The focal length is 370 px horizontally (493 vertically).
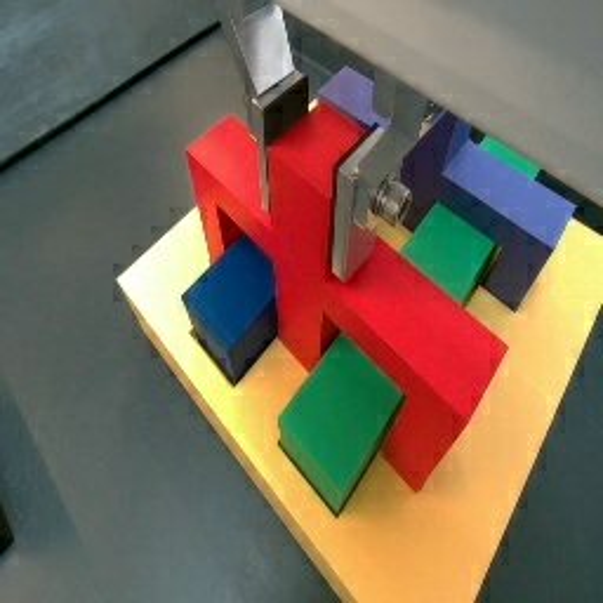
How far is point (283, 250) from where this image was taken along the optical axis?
155mm

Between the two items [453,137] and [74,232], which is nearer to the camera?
[453,137]

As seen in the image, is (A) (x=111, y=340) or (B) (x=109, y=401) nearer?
(B) (x=109, y=401)

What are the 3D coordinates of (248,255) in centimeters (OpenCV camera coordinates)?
(-2.6, -1.9, 20.3)

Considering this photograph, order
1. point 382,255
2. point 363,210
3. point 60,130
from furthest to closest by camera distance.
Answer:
point 60,130 → point 382,255 → point 363,210

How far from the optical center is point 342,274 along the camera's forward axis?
13.3cm

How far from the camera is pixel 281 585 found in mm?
205

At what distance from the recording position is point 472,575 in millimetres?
157

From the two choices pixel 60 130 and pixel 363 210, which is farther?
pixel 60 130

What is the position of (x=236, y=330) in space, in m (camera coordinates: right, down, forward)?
(-0.029, 0.011, 0.183)

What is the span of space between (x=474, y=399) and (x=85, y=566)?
0.732 ft

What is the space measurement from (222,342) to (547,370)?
174mm

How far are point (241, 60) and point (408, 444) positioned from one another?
0.127 meters

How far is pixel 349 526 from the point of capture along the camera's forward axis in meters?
0.168

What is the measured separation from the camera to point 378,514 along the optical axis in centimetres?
17.0

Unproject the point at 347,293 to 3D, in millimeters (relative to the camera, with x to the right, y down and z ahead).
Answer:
(20, -2, 141)

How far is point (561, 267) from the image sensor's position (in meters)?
0.227

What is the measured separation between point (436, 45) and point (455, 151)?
160mm

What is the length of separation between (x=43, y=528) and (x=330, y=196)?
0.768 feet

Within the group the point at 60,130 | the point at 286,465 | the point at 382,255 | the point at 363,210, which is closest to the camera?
the point at 363,210

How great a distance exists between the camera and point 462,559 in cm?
16.1

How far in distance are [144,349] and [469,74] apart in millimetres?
258

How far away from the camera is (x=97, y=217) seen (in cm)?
33.2
